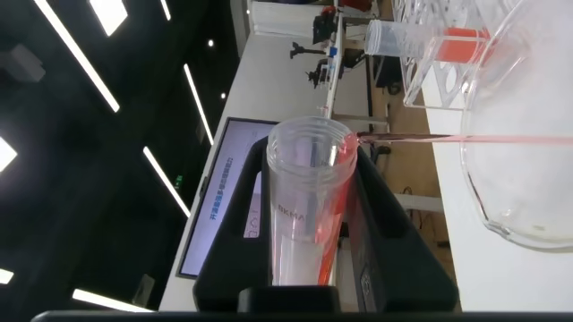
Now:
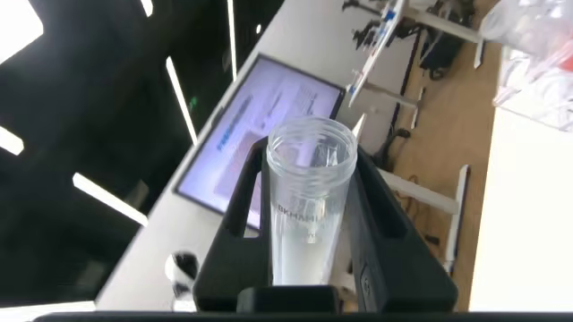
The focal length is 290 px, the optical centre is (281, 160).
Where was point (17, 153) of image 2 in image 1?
[7, 281]
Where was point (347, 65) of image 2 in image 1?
[311, 105]
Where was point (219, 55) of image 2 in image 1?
[193, 131]
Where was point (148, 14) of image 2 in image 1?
[115, 111]
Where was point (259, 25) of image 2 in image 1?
[223, 93]
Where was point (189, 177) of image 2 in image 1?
[189, 255]
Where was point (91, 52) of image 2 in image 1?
[68, 161]
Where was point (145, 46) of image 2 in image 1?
[119, 141]
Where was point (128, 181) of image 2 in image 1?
[132, 279]
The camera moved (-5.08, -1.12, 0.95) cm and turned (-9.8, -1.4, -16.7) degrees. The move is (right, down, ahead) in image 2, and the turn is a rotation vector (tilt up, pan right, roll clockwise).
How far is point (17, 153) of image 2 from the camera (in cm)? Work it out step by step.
Same point in image 1: (7, 281)
Lens distortion: small
Corrected for the turn = (7, 281) rotated by (9.8, 1.4, 16.7) degrees = (13, 148)
Disparity in y = 148 - 153 = -5 px, too small to triangulate
Depth by eye: about 294.8 cm
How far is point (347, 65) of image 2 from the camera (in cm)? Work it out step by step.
Same point in image 1: (311, 105)
Lens distortion: small
Corrected for the turn = (311, 105) rotated by (9.8, 1.4, 16.7) degrees = (342, 65)
Disparity in x = 342 - 347 = -5 px, too small to triangulate
Depth by eye: about 381.4 cm
